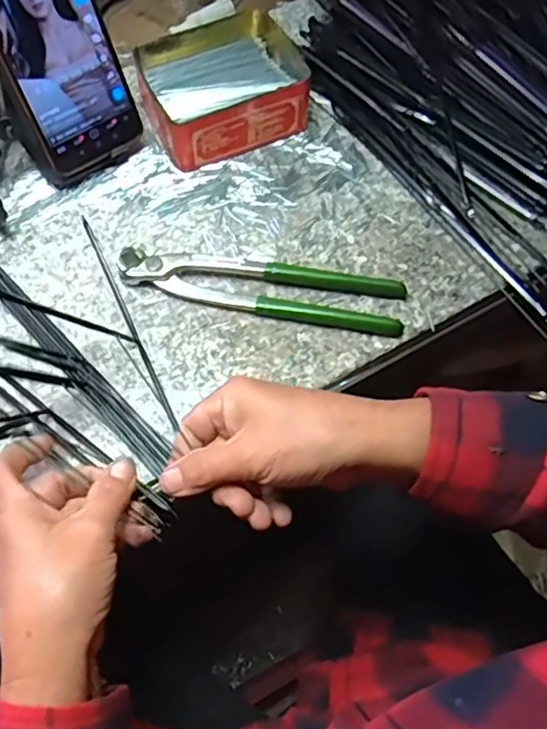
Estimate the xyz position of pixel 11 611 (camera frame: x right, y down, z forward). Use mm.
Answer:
(-122, 114, 279)

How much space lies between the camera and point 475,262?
0.466 m

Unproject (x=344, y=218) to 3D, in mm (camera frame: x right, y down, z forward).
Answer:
(54, -114, 480)

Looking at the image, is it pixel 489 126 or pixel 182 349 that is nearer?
pixel 182 349

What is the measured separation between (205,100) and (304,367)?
0.260m

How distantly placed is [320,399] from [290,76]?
1.073ft

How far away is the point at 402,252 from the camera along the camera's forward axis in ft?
1.532

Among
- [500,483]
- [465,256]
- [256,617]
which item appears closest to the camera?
[500,483]

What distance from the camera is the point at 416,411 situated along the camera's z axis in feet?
1.094

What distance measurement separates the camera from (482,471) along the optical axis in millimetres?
326

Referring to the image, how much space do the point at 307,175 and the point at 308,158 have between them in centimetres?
1.8

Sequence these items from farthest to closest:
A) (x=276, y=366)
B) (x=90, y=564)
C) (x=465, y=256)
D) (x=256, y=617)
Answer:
(x=256, y=617) → (x=465, y=256) → (x=276, y=366) → (x=90, y=564)

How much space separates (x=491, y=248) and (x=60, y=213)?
331mm

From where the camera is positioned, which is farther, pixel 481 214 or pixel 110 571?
pixel 481 214

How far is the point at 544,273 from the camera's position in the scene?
1.518 ft

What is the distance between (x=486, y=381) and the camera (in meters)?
0.818

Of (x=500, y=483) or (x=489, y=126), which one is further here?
(x=489, y=126)

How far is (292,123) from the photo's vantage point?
1.652 ft

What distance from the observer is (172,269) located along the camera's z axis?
1.425 ft

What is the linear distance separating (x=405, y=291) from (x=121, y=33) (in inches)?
16.88

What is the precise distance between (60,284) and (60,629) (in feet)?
0.834

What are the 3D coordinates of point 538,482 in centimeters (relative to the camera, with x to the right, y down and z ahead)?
(13.4, 6.0, 32.7)

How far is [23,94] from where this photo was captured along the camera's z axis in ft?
1.376
